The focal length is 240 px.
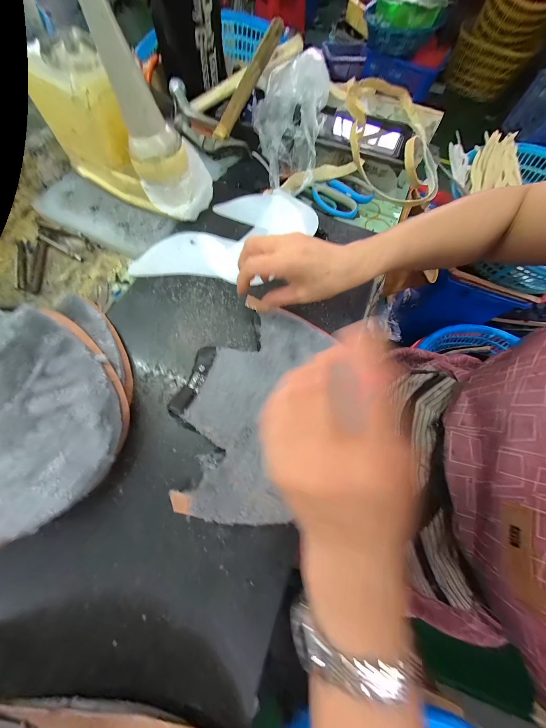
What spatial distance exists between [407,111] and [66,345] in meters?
0.646

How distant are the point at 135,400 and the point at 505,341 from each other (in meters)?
1.144

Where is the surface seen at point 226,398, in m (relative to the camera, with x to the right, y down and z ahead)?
(-0.048, 0.035, 0.247)

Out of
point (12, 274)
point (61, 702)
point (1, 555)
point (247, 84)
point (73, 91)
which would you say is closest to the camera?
point (61, 702)

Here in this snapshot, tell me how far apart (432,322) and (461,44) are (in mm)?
1899

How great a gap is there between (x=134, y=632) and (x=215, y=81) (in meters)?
0.801

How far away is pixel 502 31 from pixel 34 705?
103.01 inches

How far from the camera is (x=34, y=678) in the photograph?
0.595 ft

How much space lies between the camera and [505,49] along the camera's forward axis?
1300 mm

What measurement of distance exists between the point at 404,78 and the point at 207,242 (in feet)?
7.724

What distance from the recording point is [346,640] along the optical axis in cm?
12.0

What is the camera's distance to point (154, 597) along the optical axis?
0.667 feet

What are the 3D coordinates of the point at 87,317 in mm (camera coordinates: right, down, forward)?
(-215, -54, 274)

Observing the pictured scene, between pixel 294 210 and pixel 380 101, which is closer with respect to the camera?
pixel 294 210

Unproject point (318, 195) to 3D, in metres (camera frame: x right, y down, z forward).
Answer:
(0.078, -0.288, 0.406)

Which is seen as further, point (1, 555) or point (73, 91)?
point (73, 91)

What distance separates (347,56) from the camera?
1.573 metres

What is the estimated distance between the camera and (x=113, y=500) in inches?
8.94

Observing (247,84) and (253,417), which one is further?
(247,84)

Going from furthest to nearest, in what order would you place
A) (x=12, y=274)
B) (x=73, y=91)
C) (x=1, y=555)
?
(x=12, y=274), (x=73, y=91), (x=1, y=555)

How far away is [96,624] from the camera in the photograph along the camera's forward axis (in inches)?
7.72

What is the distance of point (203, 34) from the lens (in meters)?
0.396

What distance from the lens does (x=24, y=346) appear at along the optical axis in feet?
0.767
